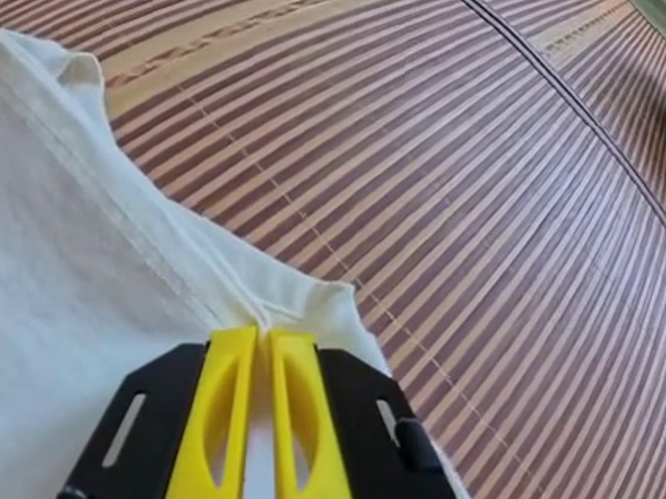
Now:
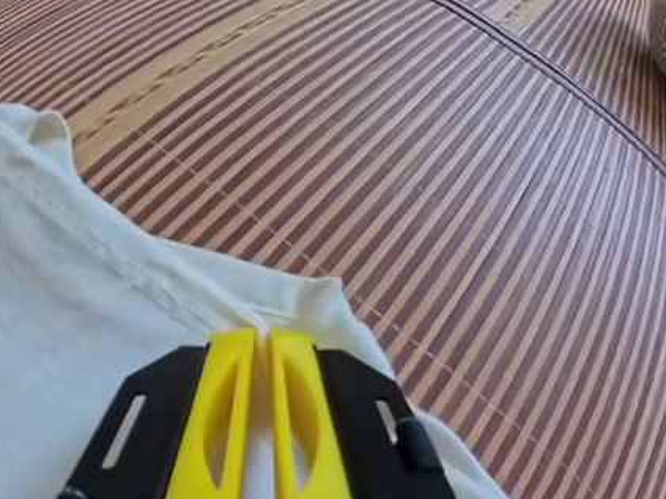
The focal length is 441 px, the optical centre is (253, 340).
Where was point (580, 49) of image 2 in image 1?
[610, 94]
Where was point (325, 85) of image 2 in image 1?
[370, 79]
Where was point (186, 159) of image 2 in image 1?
[224, 125]
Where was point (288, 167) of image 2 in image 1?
[325, 154]
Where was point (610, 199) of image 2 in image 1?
[617, 244]
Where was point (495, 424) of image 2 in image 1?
[484, 440]
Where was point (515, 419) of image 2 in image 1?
[504, 437]
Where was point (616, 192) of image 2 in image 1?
[623, 239]
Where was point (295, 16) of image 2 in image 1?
[348, 3]
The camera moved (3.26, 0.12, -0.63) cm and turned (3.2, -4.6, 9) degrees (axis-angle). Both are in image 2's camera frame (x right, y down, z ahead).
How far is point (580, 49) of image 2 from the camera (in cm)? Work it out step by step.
Match in image 1: (610, 94)
Lens distortion: too large to triangulate
Depth by eye ≈ 47.0 cm
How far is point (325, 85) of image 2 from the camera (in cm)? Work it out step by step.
Match in image 1: (370, 79)
Lens distortion: too large to triangulate
Depth by eye ≈ 37.3 cm
